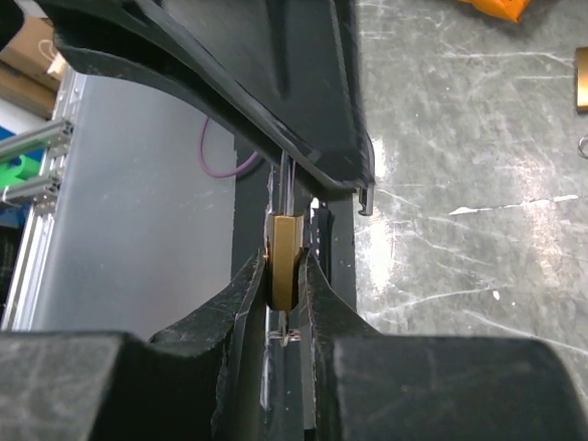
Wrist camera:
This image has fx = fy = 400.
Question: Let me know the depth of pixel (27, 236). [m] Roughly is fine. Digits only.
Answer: 0.71

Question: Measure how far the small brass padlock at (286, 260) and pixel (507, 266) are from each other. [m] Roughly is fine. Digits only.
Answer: 0.31

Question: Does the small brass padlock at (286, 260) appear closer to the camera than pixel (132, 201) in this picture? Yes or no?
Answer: Yes.

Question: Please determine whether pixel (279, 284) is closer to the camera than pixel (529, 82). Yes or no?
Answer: Yes.

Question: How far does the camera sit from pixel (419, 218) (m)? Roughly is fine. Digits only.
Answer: 0.41

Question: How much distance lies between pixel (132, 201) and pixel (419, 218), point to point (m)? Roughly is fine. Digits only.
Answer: 0.44

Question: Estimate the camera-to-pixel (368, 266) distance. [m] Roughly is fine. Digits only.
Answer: 0.42

